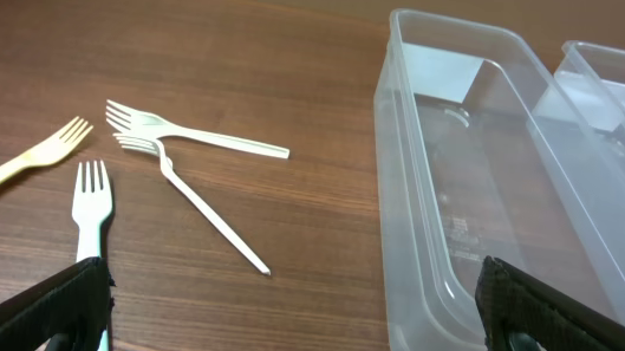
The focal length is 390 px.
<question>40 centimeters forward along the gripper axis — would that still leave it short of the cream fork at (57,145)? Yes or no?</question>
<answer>no</answer>
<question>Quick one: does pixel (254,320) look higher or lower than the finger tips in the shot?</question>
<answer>lower</answer>
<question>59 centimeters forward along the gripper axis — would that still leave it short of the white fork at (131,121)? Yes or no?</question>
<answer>no</answer>
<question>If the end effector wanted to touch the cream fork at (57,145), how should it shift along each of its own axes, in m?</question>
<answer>left: 0.193, down: 0.067 and forward: 0.204</answer>
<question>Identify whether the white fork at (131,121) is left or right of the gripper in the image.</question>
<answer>left</answer>
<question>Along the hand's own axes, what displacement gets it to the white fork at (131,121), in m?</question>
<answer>left: 0.148, down: 0.064 and forward: 0.247</answer>
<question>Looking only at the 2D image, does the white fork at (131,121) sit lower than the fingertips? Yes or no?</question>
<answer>no</answer>
